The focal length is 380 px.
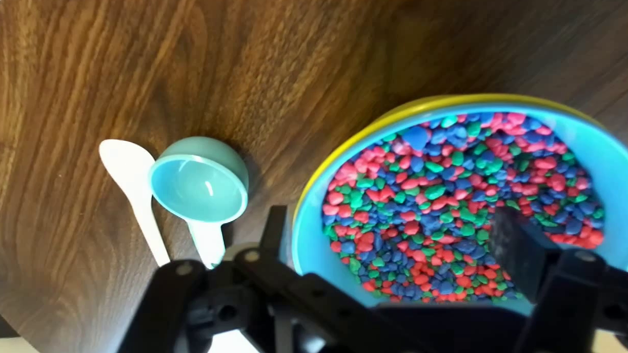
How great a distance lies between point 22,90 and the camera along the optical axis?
0.24 metres

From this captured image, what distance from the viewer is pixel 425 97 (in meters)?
0.22

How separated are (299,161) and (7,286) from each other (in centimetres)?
33.1

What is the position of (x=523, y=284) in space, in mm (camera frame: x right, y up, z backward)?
(75, -39, -134)

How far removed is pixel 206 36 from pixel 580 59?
20.5cm

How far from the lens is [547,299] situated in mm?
88

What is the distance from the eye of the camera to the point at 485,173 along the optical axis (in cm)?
19.9

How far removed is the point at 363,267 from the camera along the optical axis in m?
0.25

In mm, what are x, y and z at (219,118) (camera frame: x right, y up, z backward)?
(-60, 37, -241)

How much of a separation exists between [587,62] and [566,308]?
176mm

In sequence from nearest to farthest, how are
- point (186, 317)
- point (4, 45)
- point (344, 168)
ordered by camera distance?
point (186, 317) < point (344, 168) < point (4, 45)

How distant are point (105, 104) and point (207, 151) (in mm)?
80

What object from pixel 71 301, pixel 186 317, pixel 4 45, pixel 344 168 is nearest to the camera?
pixel 186 317

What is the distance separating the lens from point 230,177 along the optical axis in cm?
22.2

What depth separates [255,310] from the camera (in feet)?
0.38

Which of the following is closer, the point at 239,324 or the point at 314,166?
the point at 239,324

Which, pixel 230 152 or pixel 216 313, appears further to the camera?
pixel 230 152

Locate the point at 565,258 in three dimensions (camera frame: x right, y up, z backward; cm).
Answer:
(7.6, -2.5, -11.4)

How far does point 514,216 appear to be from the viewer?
143 mm

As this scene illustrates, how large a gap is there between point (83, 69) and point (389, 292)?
0.24 m

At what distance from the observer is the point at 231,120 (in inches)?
9.50

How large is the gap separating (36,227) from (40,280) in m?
0.08

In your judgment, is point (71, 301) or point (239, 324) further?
point (71, 301)
